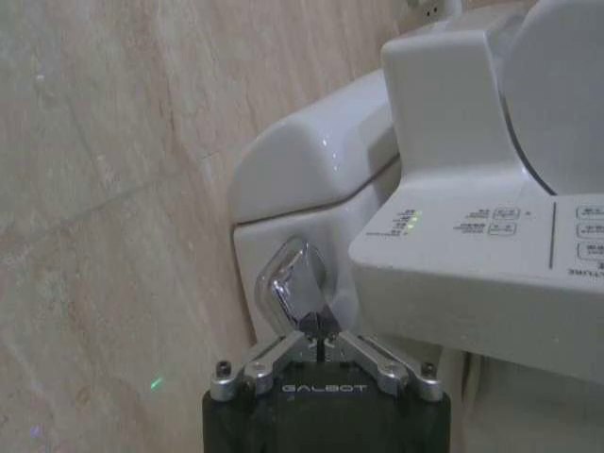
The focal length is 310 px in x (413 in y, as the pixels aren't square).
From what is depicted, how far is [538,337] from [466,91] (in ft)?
0.43

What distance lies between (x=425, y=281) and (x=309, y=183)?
0.15 meters

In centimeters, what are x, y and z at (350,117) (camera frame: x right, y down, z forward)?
(4.5, -8.5, 29.9)

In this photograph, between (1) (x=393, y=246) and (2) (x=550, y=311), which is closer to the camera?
(2) (x=550, y=311)

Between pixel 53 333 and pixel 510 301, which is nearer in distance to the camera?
pixel 510 301

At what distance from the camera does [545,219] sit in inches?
5.99

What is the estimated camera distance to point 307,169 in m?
0.28

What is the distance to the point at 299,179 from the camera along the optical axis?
0.950 ft

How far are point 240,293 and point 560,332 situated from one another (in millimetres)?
369

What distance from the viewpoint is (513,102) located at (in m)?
0.19

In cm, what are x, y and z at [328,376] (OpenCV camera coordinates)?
(1.1, 4.6, 13.1)

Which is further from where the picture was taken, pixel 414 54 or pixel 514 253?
pixel 414 54

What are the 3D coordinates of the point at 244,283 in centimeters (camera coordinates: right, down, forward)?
(-7.7, 4.9, 39.7)

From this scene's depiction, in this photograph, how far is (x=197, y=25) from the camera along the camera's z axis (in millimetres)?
412

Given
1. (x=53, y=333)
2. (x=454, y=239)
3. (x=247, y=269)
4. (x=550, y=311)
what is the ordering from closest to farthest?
(x=550, y=311) < (x=454, y=239) < (x=53, y=333) < (x=247, y=269)

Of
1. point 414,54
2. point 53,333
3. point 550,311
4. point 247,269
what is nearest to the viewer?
point 550,311

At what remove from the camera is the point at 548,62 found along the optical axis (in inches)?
6.79

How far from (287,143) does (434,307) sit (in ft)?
0.60

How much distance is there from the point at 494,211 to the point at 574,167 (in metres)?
0.06

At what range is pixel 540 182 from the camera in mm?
192

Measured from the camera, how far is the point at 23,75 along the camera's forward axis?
0.28 meters

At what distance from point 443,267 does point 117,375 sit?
327mm

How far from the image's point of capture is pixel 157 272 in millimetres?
353
